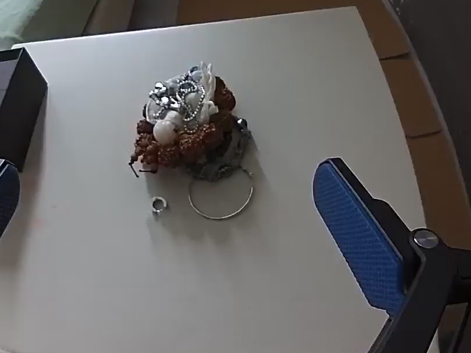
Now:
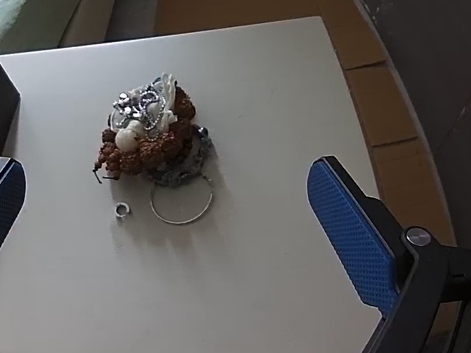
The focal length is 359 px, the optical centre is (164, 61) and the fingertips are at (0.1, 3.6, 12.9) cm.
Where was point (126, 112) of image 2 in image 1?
[164, 102]
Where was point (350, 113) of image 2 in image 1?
[388, 103]
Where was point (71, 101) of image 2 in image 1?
[102, 90]
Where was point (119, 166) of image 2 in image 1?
[157, 158]
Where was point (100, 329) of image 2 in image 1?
[135, 329]
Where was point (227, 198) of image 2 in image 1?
[267, 192]
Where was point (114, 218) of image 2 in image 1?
[150, 213]
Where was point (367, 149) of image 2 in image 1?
[405, 140]
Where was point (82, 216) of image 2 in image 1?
[117, 211]
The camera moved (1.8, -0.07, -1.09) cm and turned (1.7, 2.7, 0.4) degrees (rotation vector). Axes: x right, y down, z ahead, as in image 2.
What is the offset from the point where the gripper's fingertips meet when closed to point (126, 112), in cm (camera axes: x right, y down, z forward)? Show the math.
In image 1: (164, 102)
Lens distortion: small
With the camera's turn undone = (164, 102) rotated by (-1.7, -2.7, -0.4) degrees = (147, 113)
Parallax in x = 147 - 126 = 21 px
Pixels from centre = 147 - 164 = -17 px
Depth = (focal length · move right - pixels from centre · move ahead) / parallax = (359 · 1.8 - (-17) · (-1.09)) / 21 = (646.2 - 18.53) / 21 = 627.67 / 21 = 29.9 cm
Right of the camera = (x - centre x) · depth / focal length = (126 - 164) · 29.9 / 359 = -3.2 cm
Down from the camera = (y - centre y) · depth / focal length = (112 - 61) · 29.9 / 359 = 4.2 cm
Offset = (right, down, depth) - fingertips = (-3.2, 4.2, 29.9) - (0.1, 3.6, 12.9) = (-3.3, 0.6, 17.0) cm
Between the fingers? no
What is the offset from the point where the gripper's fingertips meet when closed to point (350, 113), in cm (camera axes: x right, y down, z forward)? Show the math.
In image 1: (388, 103)
Lens distortion: too large to triangulate
Estimated depth ≈ 27.9 cm
Right of the camera ≈ 16.2 cm
Down from the camera ≈ 4.5 cm
Offset = (right, down, depth) - fingertips = (16.2, 4.5, 27.9) - (0.1, 3.6, 12.9) = (16.1, 0.9, 15.0) cm
Between the fingers? no
